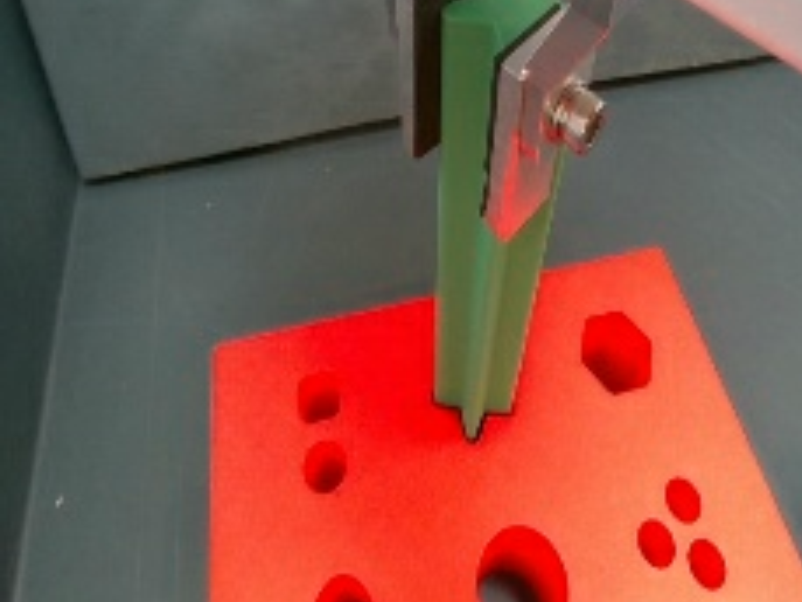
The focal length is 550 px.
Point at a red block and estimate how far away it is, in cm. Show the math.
Pixel: (625, 484)
Endpoints: (215, 484), (765, 484)
Size in pixels = 765 - 215 = 550 px
Physical size ≈ 23.1 cm
Depth = focal length · physical size / size in pixels = 550 · 23.1 / 550 = 23.1 cm
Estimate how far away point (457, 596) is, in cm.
20.8
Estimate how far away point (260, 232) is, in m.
0.350
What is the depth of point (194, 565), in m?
0.256
